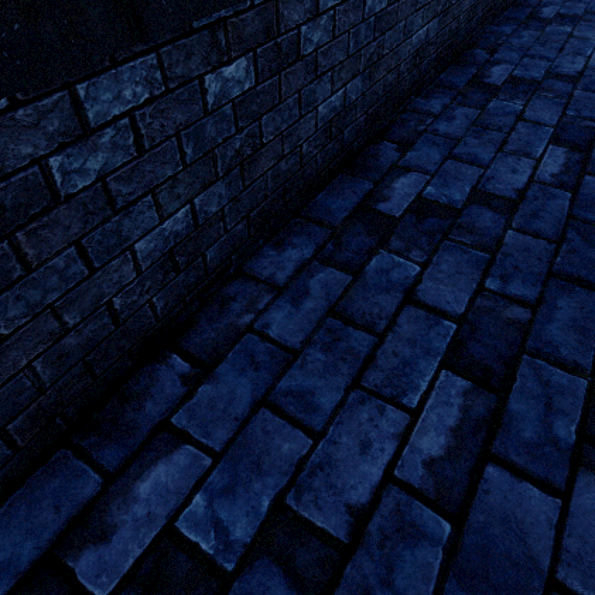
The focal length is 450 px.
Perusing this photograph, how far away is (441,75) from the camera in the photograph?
386 cm

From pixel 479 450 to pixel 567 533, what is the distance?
332mm

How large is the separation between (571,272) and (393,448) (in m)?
1.33

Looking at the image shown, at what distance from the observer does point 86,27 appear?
1.15 m

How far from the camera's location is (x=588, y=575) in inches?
56.6

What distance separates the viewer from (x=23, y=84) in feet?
3.56

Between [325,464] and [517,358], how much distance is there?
0.95 meters

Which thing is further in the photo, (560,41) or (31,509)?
(560,41)

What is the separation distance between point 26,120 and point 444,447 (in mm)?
1690

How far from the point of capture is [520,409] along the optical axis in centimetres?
178

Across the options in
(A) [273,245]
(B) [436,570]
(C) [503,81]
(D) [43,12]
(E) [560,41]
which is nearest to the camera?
(D) [43,12]

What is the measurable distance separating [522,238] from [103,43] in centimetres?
218

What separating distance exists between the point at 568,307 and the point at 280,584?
5.46 feet

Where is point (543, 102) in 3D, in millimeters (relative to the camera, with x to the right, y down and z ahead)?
(1958, -1563, 3483)

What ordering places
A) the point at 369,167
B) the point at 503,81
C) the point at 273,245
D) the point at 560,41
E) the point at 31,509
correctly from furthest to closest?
the point at 560,41, the point at 503,81, the point at 369,167, the point at 273,245, the point at 31,509

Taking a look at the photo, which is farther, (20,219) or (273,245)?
(273,245)

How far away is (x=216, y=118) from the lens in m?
1.74

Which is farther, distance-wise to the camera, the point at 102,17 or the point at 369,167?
the point at 369,167

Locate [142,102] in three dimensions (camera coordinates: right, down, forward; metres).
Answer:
(-0.50, -0.64, 1.41)

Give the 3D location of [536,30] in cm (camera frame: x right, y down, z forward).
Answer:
(254, -285, 458)

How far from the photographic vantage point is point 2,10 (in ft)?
3.20

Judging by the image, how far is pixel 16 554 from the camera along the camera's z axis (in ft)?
4.88

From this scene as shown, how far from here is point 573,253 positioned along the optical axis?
233 centimetres
